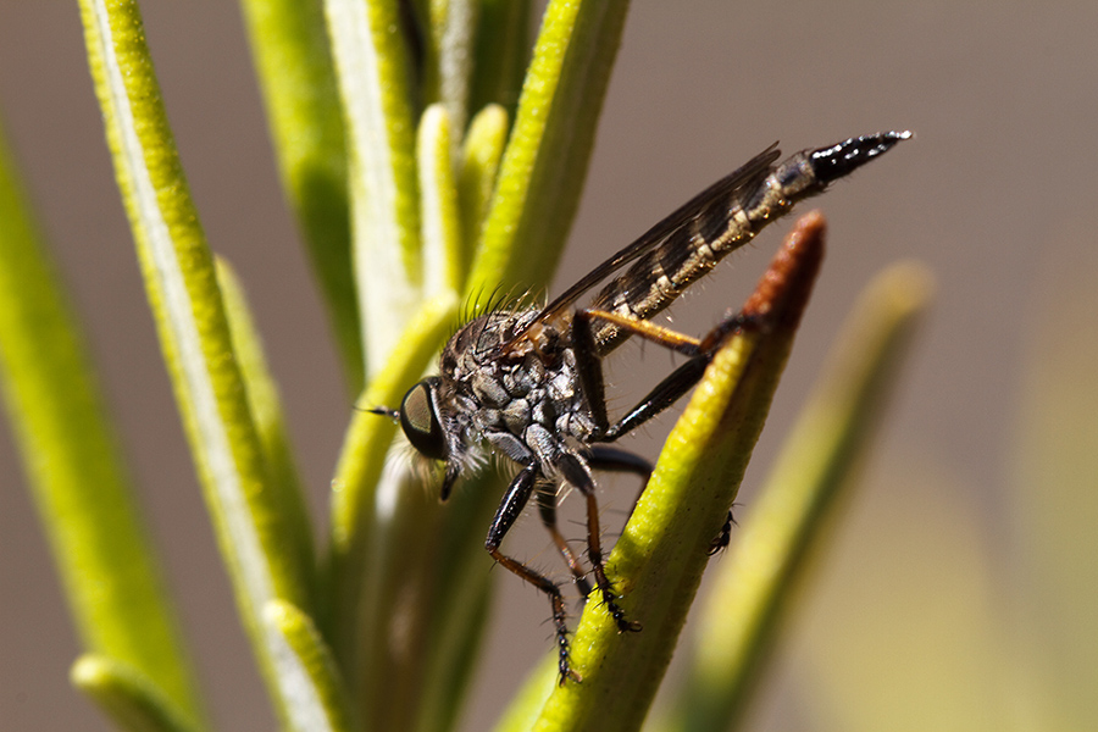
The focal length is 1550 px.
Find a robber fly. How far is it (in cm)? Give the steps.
Position in the image: (567, 351)
Opposite edges: (445, 498), (889, 132)
Span in pixels = sqrt((889 - 445)^2 + (498 - 132)^2) = 575 px
Physical span: about 1.5 cm
Depth = focal length * physical span / span in pixels = 1550 * 1.5 / 575 = 4.0 cm
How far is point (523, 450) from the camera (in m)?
0.040
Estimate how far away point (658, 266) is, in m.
0.040
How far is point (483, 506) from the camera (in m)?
0.038
